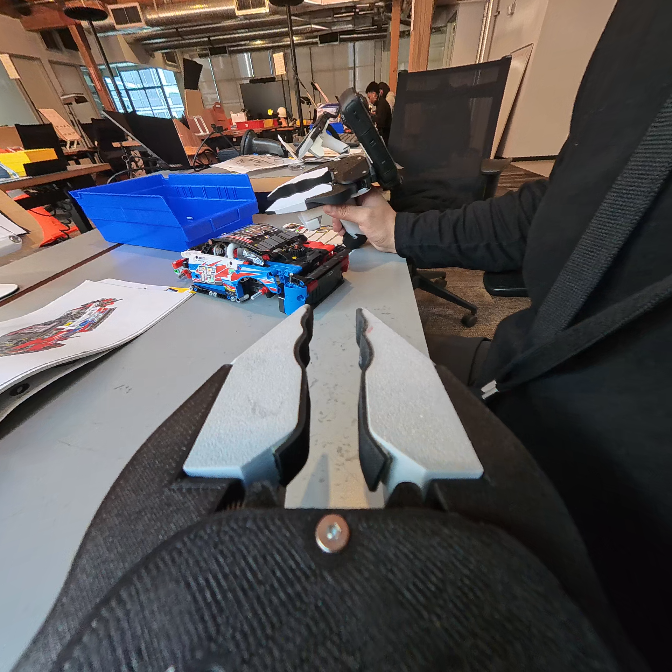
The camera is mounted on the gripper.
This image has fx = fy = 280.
Q: Find the distance between pixel (50,153) and the camera. Measure in cm. Roughly is fine. Just the number.
A: 182
Q: Give the depth of pixel (516,79) relative to the camera. Measure in cm. Roughly is fine. Just the number.
A: 445
Q: Pixel (12,482) — depth in cm? Roughly is fine. Just the number.
A: 19
